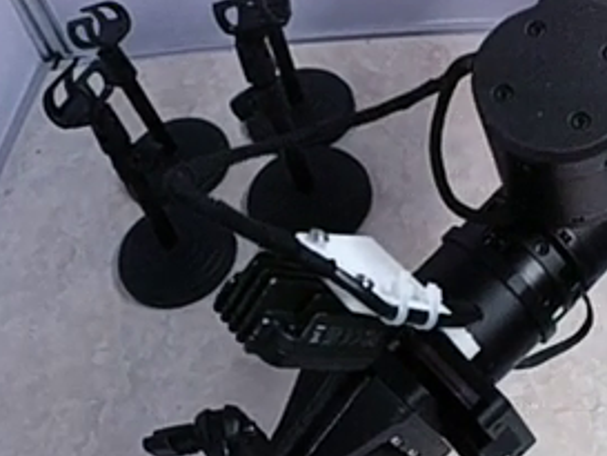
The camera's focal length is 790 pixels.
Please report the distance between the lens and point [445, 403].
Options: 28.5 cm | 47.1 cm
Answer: 28.5 cm
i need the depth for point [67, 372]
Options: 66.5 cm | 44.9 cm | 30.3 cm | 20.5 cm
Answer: 66.5 cm
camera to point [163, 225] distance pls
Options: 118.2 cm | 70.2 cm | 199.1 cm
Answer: 70.2 cm
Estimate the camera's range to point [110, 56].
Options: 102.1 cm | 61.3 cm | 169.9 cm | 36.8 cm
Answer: 61.3 cm
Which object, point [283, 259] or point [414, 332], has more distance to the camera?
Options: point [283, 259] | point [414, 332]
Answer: point [414, 332]
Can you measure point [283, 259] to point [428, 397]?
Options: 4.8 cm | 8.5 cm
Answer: 8.5 cm
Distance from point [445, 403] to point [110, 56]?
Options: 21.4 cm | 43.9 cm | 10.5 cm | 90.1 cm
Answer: 43.9 cm
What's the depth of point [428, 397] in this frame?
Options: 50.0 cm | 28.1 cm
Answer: 28.1 cm
